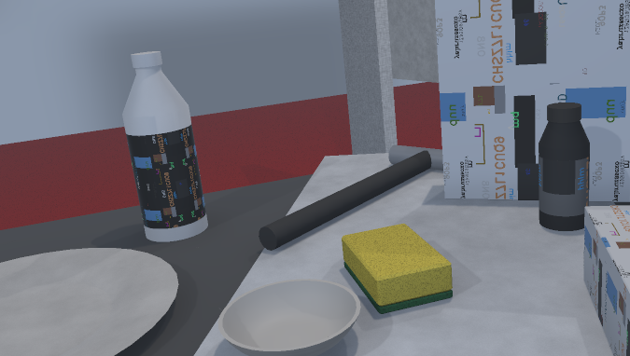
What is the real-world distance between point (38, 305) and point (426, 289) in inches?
13.15

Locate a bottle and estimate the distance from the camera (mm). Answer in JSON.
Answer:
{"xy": [564, 169], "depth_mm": 567}

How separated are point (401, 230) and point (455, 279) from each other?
0.06m

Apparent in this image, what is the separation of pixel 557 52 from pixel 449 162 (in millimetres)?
161

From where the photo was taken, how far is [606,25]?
59.3 centimetres

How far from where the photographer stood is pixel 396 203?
70.8cm

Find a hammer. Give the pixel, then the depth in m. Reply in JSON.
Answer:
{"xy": [352, 195], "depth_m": 0.690}

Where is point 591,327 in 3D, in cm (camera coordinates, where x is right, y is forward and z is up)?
(19.0, 42.7, -10.3)

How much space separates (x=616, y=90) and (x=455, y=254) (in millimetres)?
234

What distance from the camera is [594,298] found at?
1.479ft

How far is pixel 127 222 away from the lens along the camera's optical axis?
75.4cm

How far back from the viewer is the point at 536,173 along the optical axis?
0.66 meters

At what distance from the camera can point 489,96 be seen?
2.141 ft

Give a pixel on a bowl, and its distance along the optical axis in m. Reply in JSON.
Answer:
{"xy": [289, 319], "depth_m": 0.477}

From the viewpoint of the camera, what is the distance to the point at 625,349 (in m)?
0.36

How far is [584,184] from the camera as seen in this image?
57.4 cm

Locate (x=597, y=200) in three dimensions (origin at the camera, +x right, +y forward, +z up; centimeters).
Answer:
(29.5, 64.6, -2.4)

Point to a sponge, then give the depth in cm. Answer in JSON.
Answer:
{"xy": [397, 267], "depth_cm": 48.0}
